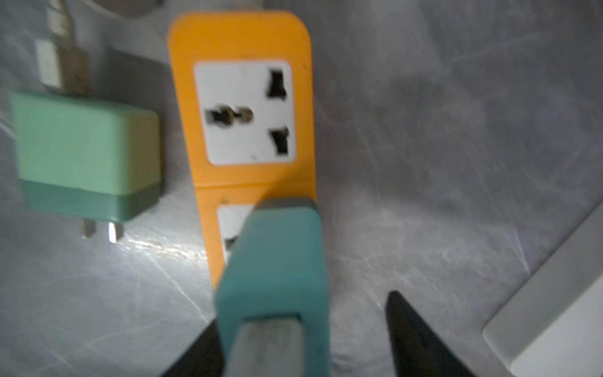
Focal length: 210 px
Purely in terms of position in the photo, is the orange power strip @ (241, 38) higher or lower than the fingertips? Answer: Higher
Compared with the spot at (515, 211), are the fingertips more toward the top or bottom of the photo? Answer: Bottom
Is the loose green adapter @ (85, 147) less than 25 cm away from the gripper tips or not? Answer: Yes
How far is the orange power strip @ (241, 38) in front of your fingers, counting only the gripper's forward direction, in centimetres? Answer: 2.2 cm
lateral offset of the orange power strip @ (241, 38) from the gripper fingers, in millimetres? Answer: 25 mm to the left
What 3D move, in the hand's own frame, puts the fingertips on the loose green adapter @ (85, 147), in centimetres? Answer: 9.3 cm to the left, 6.2 cm up, 1.9 cm forward
